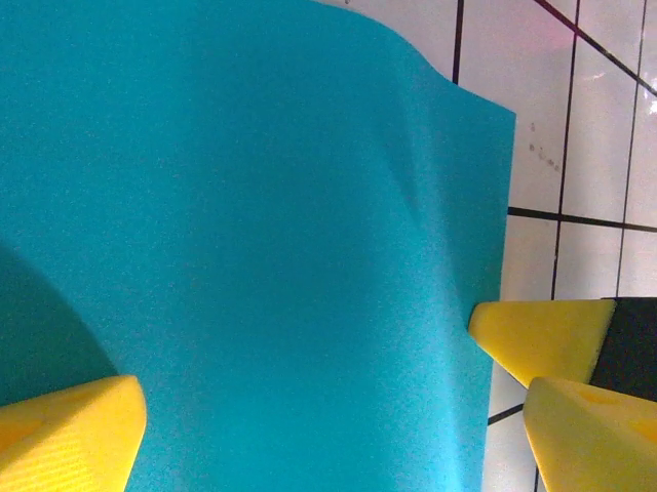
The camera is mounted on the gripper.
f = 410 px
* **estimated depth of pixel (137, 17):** 8.8 centimetres
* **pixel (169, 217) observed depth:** 9.6 centimetres
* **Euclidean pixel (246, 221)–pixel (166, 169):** 2.4 centimetres
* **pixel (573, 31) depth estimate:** 21.3 centimetres
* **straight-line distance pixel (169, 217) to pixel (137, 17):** 4.4 centimetres
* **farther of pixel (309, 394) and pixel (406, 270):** pixel (406, 270)
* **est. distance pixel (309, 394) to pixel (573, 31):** 22.8 centimetres
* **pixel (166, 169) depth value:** 9.5 centimetres
